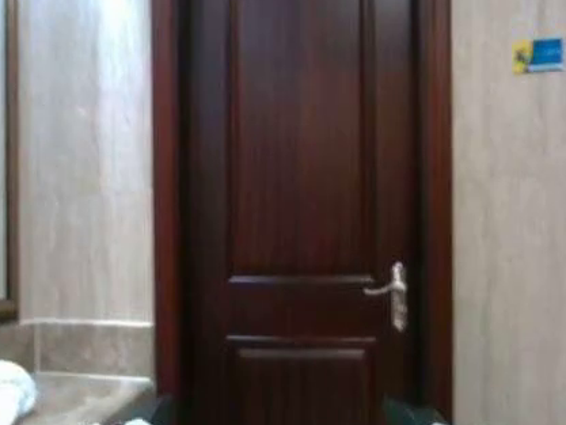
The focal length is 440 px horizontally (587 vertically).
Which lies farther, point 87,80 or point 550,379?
point 87,80

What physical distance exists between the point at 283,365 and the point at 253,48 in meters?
0.743

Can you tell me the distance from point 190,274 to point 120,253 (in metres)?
0.218

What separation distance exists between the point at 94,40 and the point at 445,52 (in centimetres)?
101.5

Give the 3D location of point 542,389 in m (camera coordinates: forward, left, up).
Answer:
(1.194, -0.684, -0.352)

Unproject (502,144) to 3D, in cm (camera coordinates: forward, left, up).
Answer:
(124.7, -58.7, 13.4)

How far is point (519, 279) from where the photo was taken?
1217 millimetres

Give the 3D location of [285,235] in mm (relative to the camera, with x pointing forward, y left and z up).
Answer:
(1372, -5, -55)

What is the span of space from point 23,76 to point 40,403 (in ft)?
2.513

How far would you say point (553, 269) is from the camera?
121.3cm

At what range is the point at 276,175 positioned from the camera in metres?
1.385

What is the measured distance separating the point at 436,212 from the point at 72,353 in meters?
1.085

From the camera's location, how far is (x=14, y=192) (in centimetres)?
118.9

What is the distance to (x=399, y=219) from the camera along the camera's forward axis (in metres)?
1.343

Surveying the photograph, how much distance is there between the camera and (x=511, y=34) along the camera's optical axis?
1.268 meters

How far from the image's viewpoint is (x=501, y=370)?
1204mm

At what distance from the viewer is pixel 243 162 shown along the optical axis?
54.93 inches

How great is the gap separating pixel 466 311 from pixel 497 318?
0.265 ft

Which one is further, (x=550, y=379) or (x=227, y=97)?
(x=227, y=97)

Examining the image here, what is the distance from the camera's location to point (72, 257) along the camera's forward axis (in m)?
1.308

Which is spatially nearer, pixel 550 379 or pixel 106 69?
pixel 550 379
